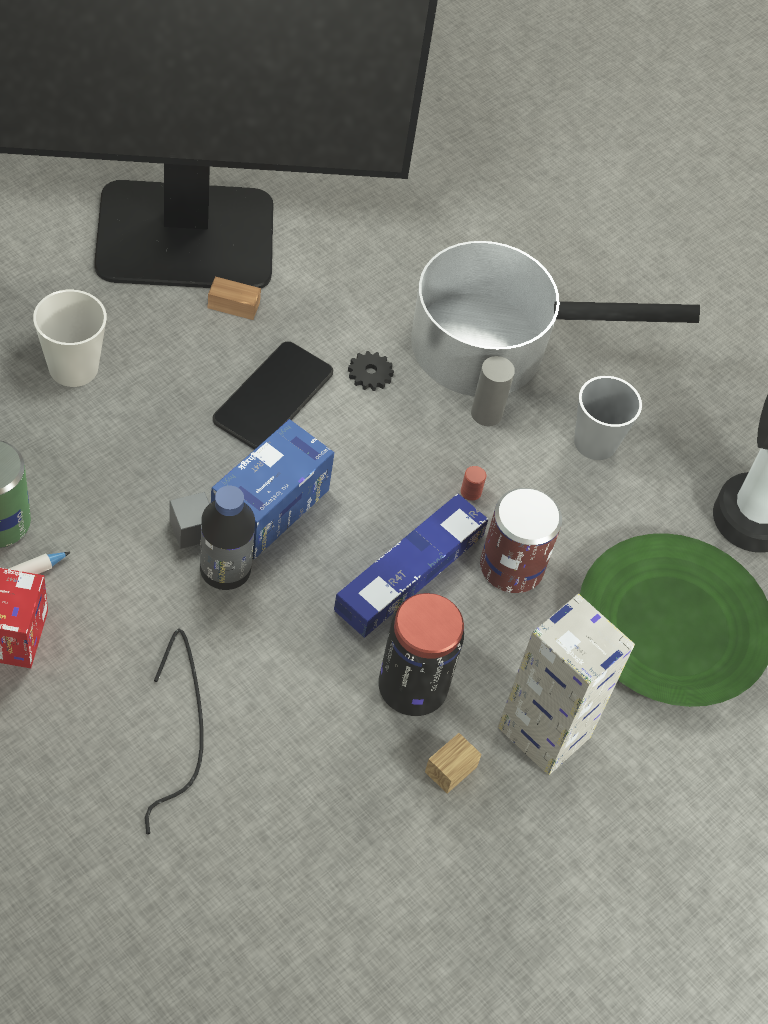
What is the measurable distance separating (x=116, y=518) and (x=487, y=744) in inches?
19.16

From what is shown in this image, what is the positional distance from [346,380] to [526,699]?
1.683 ft

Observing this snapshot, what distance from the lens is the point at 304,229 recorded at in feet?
7.098

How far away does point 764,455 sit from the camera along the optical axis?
6.120 ft

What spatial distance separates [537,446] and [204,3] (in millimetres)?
634

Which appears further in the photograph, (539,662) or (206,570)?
(206,570)

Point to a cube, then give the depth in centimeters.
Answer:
[188,518], 185.1 centimeters

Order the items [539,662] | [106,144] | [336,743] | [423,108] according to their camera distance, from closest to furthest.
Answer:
[539,662] → [336,743] → [106,144] → [423,108]

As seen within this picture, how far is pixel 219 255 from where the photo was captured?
6.921 feet

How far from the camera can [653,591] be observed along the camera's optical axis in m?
1.908

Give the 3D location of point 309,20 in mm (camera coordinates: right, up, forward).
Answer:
(-82, 540, 1846)

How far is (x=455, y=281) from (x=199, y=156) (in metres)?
0.351

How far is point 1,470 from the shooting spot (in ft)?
5.828

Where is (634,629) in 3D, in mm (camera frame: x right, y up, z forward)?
(280, -131, 1877)

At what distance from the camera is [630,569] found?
1914 millimetres

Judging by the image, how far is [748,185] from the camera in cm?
229.8

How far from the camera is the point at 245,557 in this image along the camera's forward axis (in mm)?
1813

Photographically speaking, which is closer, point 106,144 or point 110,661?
point 110,661

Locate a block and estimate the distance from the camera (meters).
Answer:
(234,298), 2.048 meters
